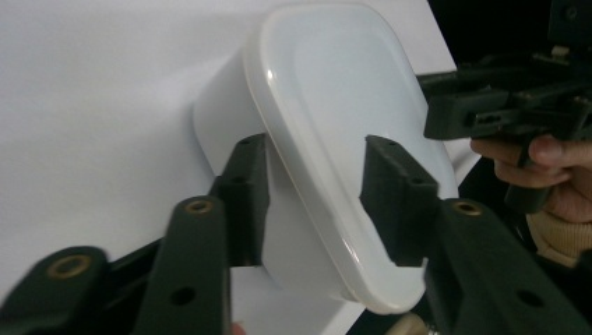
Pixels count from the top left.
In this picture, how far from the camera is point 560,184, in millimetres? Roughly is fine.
220 mm
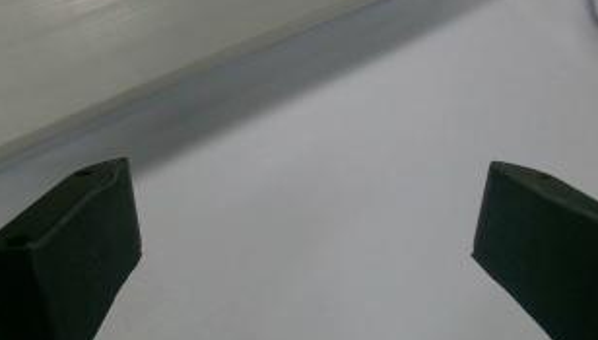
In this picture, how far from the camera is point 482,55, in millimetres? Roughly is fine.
318 mm
